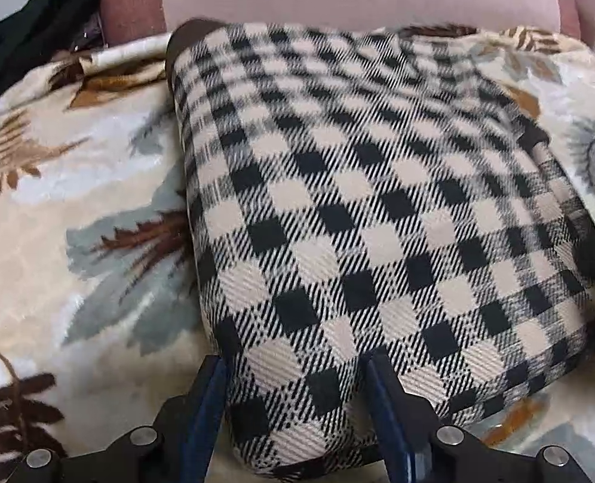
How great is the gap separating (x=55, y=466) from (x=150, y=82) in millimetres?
372

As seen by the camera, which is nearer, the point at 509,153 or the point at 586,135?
the point at 509,153

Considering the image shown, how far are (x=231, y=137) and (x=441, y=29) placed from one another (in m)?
0.43

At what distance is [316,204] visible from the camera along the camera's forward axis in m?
0.14

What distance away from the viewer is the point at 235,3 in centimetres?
38.5

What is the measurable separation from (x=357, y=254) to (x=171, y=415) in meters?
0.08

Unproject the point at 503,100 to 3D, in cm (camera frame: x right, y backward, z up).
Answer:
(13.6, -20.4, 9.7)

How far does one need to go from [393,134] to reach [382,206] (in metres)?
0.05

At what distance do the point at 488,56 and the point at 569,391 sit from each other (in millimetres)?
439

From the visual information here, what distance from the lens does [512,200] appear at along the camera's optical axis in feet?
0.51

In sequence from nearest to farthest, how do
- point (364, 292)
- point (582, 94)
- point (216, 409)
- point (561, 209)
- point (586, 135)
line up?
1. point (216, 409)
2. point (364, 292)
3. point (561, 209)
4. point (586, 135)
5. point (582, 94)

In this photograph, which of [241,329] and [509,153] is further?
[509,153]

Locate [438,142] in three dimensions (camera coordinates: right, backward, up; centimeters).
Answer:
(6.8, -16.4, 4.9)

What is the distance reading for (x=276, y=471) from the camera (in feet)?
0.32

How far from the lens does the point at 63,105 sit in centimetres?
30.2

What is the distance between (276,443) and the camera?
9.5cm

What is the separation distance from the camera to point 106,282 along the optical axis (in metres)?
0.17

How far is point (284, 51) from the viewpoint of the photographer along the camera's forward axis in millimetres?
220

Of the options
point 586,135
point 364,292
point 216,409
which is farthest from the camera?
point 586,135

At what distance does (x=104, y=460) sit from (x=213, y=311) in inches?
2.57

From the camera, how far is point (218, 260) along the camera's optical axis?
127 mm

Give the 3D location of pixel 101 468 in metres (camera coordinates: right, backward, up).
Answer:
(-0.042, -0.059, -0.047)
